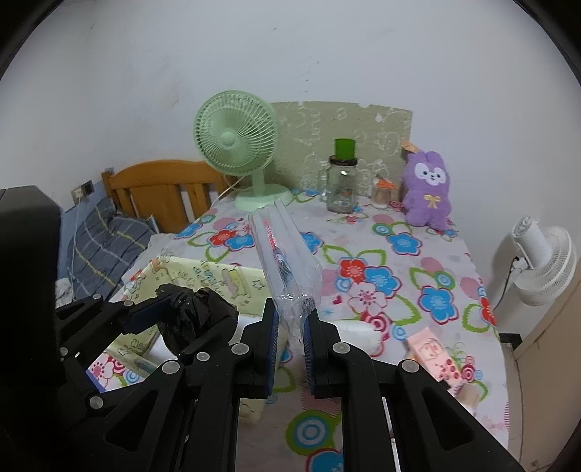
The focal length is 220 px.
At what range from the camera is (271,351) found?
7.9 centimetres

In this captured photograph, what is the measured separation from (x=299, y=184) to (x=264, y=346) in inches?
26.44

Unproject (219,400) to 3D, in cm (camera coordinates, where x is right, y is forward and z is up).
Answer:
(-2.0, 5.2, -4.4)

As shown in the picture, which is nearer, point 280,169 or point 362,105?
point 362,105

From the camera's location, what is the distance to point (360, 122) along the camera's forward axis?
532 millimetres

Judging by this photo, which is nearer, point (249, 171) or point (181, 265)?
point (181, 265)

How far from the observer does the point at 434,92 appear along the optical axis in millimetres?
398

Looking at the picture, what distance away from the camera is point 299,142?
0.623 metres

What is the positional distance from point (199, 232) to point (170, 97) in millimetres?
598

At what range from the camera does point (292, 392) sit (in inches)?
8.73

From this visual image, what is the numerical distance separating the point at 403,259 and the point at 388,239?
0.228 ft

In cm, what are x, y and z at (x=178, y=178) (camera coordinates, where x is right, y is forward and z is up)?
(-44.3, 79.4, 28.6)

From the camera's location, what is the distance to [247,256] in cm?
43.6

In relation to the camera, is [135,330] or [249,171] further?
[249,171]

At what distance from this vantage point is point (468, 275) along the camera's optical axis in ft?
1.127

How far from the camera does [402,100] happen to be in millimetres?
451

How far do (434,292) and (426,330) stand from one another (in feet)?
0.381
